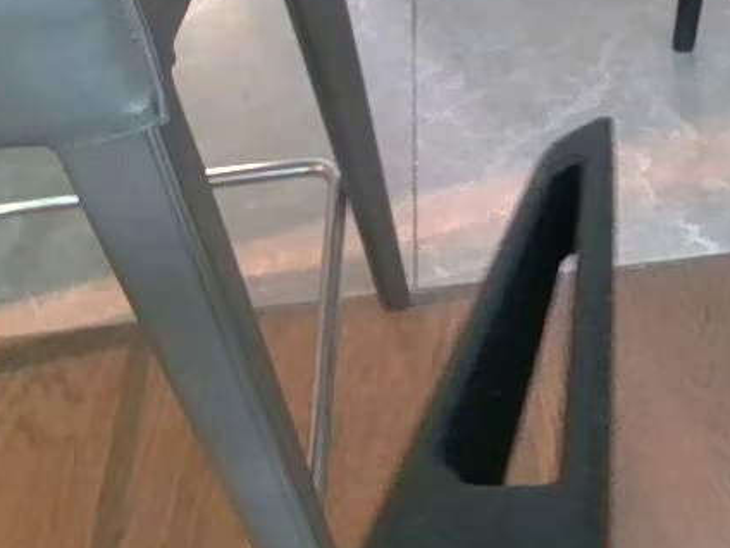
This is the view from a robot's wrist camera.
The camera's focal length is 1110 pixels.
how far behind the surface at (123, 424), depth-wise, is the surface at (272, 50)? Tell me briefly.
Answer:
by 1.2 feet
Of the surface at (395, 262) and the surface at (544, 88), which has the smaller depth? Tell me briefly.
Answer:
It looks like the surface at (395, 262) is nearer.
Camera-to-surface at (310, 50) range? Tell me briefly.
Answer:
Approximately 2.8 feet.
Estimate the distance between the camera and the surface at (68, 252). Tell me briefly.
Answer:
Roughly 4.0 feet.
What distance is the surface at (398, 105) from the camera at? Tell me briefly.
Answer:
Its depth is about 4.2 feet.
Let me check the distance from the surface at (310, 50) to the surface at (395, 262). Tell me briefly.
Answer:
~0.8 feet
